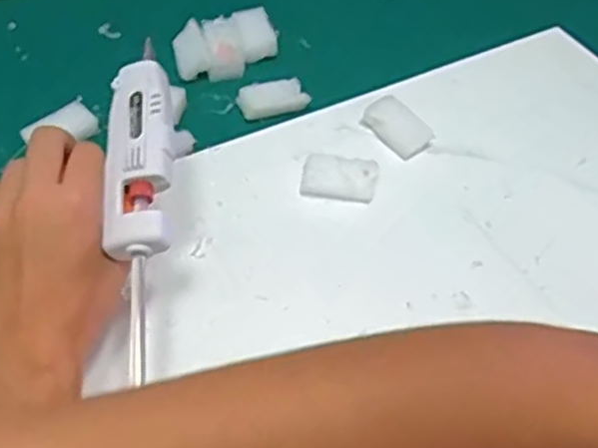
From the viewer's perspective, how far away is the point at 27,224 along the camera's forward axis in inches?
14.09

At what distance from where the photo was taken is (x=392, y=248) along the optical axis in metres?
0.502

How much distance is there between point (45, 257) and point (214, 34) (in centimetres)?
32.5

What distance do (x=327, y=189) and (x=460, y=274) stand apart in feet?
0.348

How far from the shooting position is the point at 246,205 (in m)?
0.514

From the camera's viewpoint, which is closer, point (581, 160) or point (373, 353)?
point (373, 353)

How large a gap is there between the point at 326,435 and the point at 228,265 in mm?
234

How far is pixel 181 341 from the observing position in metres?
0.441

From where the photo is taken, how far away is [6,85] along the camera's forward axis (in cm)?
59.5

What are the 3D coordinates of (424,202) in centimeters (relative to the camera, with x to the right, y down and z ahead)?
(8.8, -1.5, 52.8)

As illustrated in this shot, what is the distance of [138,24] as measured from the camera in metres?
0.660

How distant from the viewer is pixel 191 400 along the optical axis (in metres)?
0.262

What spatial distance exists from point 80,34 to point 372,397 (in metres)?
0.497

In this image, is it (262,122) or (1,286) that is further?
(262,122)

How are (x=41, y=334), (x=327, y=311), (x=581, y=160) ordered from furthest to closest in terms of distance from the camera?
(x=581, y=160), (x=327, y=311), (x=41, y=334)

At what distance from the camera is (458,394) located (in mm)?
261

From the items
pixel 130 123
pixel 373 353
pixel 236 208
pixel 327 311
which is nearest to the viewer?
pixel 373 353

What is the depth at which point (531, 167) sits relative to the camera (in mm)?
553

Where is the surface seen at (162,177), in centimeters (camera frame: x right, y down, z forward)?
(-7.3, -2.5, 39.1)

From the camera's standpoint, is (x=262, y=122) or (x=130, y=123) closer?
(x=130, y=123)

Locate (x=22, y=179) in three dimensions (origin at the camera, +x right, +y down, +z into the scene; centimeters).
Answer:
(-14.2, -2.3, 37.2)

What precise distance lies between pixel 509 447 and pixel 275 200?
294mm

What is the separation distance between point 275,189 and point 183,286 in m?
0.103
